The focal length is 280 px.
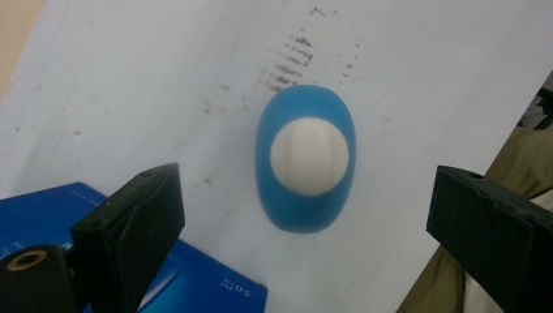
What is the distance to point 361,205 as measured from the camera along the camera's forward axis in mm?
308

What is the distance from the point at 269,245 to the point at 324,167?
0.226m

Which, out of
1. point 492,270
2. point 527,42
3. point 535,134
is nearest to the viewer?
point 492,270

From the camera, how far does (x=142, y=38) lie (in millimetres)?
301

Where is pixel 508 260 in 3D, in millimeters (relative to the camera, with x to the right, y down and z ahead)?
(55, 25, 66)

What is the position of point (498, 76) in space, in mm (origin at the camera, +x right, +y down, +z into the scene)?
(232, -83, 291)

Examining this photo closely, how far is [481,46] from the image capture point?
0.946 ft

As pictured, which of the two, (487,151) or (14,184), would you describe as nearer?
(487,151)

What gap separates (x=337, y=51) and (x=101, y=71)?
25.6 cm

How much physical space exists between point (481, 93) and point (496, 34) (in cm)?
6.0

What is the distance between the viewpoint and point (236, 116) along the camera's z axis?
0.304m

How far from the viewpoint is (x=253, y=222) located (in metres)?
0.314

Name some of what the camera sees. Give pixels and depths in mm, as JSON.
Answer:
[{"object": "white-covered table", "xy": [132, 85], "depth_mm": 306}, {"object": "white round cap", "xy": [307, 159], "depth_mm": 111}, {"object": "dark blue cardboard box", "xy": [197, 279], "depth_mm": 271}]

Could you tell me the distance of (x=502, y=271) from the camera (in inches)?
2.65

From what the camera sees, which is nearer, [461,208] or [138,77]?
[461,208]

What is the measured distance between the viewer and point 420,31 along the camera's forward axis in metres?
0.289

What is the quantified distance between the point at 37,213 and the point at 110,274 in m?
0.246

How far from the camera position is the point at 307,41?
0.294 meters
